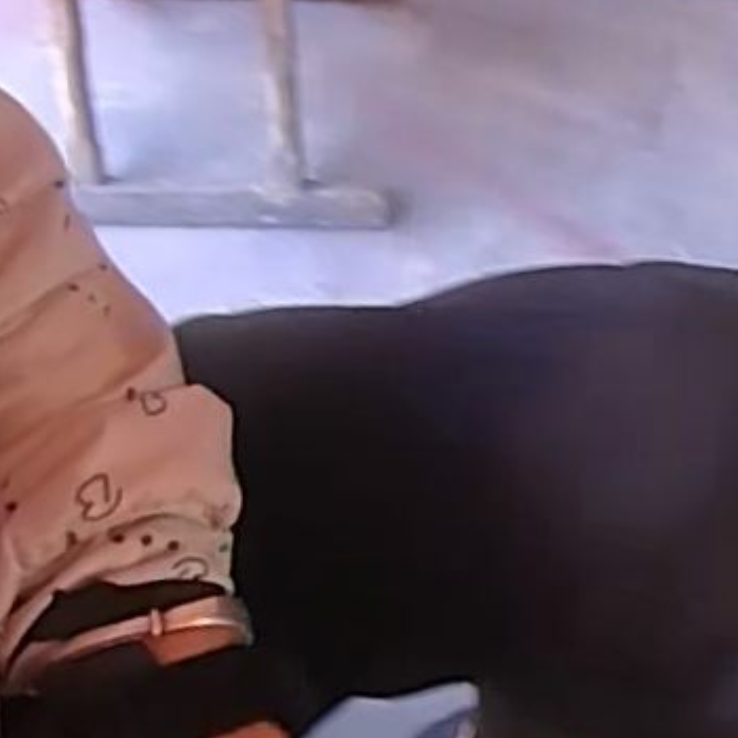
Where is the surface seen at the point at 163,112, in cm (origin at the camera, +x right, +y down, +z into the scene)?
(-17.4, -21.8, 99.8)

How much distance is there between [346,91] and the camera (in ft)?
3.174

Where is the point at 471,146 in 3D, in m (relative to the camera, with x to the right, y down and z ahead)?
(0.083, -0.181, 0.948)

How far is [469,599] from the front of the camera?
42.8cm

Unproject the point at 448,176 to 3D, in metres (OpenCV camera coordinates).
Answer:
(0.063, -0.155, 0.938)

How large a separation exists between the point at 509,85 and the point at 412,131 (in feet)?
0.311

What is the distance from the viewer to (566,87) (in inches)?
37.96

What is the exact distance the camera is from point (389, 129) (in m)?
0.956

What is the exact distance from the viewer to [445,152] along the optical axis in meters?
0.946

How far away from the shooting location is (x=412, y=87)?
38.29 inches

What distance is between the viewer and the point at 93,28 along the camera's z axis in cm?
102.1

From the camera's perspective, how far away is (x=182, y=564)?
323mm

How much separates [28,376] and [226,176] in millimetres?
623

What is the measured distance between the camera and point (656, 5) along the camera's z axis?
3.238ft

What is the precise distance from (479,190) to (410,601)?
0.548m
